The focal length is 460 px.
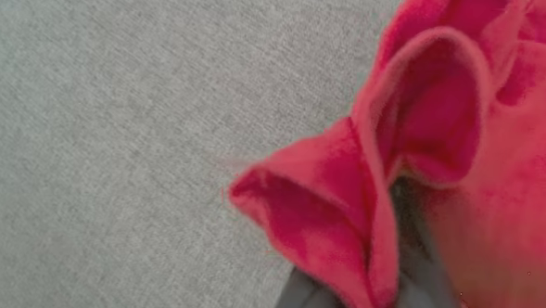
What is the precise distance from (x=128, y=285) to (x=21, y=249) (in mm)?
59

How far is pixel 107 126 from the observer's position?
18.4cm

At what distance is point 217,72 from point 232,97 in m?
0.01

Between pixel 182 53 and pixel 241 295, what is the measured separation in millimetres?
85

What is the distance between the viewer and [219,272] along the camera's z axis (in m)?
0.16

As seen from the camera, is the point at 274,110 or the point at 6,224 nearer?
the point at 274,110

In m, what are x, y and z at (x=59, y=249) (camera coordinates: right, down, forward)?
(-0.081, 0.036, 0.197)

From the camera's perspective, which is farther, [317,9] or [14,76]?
[14,76]

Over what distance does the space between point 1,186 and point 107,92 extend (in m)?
0.07

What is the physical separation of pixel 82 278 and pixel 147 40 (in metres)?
0.09

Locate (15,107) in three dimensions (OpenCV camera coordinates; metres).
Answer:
(-0.106, -0.020, 0.209)

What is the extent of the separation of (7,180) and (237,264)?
0.381 ft

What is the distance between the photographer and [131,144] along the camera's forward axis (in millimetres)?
178

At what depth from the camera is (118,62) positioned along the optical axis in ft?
0.60

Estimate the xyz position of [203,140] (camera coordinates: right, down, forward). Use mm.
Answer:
(-23, -5, 163)

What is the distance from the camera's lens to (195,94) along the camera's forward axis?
0.17 metres

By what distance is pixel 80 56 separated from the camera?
191 mm

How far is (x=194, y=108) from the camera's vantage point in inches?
6.53

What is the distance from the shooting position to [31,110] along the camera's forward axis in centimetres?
20.4

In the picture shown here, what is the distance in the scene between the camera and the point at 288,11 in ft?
0.50

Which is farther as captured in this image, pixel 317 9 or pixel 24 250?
pixel 24 250
